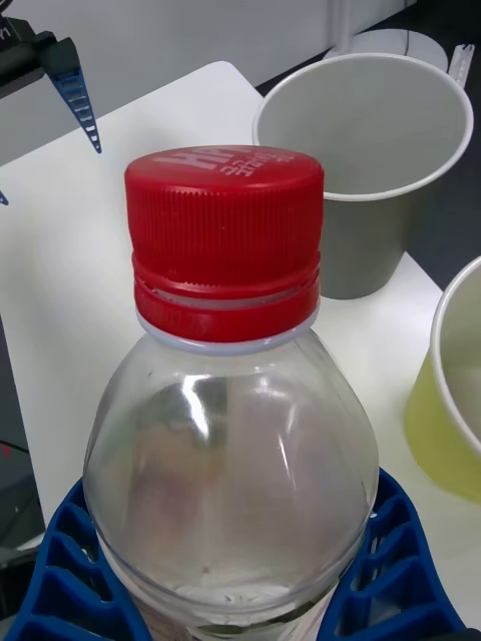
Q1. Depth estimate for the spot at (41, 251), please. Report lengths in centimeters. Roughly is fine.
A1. 69cm

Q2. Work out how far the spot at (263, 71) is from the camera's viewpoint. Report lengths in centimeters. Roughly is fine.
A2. 191cm

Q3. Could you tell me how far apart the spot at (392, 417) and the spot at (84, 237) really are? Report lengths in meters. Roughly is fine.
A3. 0.57m

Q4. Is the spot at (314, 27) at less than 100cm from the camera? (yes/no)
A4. No

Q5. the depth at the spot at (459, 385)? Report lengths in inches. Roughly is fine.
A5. 16in

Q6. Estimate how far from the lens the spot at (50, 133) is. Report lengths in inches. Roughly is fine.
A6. 65in

